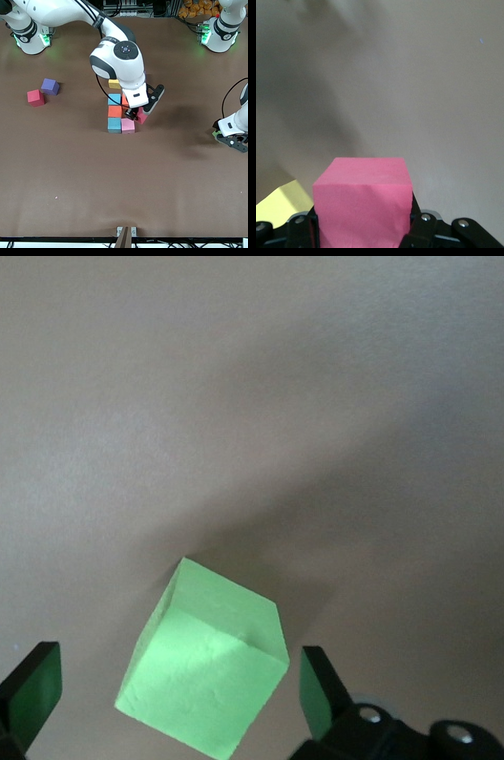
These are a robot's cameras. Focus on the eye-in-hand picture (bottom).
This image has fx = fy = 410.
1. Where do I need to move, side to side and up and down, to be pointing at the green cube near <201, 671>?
0.008 metres right / 0.009 metres down
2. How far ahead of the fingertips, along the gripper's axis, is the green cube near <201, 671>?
0.014 metres
